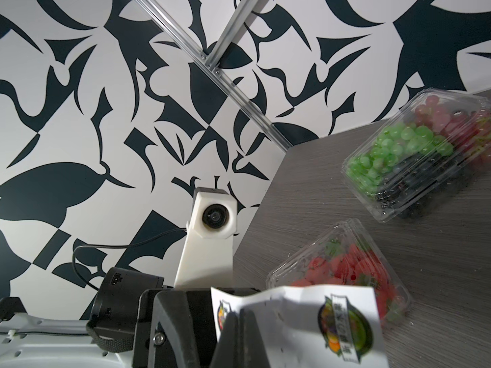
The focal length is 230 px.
the sticker sheet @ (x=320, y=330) lateral offset from jaws: Right by 2.7 centimeters
